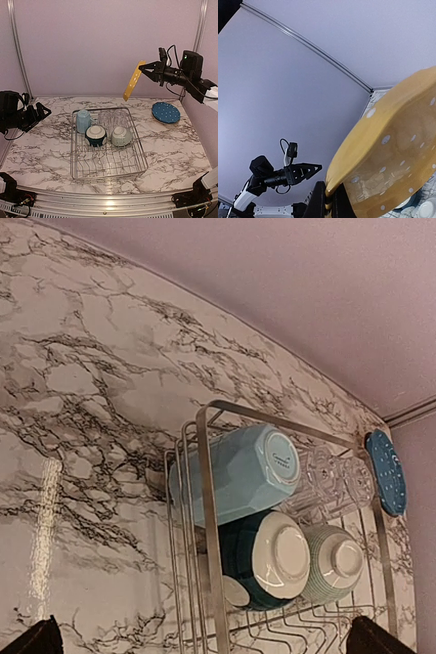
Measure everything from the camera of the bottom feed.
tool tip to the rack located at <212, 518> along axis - 16.4 cm
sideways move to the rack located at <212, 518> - 0.8 cm to the right
